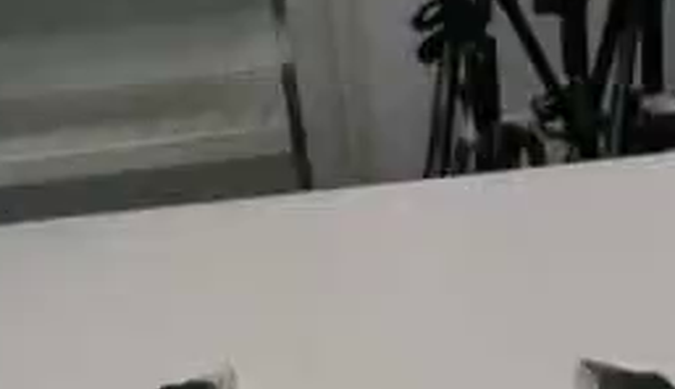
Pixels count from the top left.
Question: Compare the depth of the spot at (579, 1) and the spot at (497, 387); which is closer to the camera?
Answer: Closer: the spot at (497, 387)

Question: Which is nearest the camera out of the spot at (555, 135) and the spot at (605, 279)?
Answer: The spot at (605, 279) is closest.

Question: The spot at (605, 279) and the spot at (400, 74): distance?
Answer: Best guess: 3.9 feet.

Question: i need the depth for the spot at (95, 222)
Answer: That's 2.5 feet.

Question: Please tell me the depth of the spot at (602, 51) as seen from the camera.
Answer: The spot at (602, 51) sits about 4.2 feet away.

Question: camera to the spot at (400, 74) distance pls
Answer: Approximately 5.5 feet.

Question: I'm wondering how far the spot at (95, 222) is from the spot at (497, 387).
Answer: Best guess: 1.4 feet.

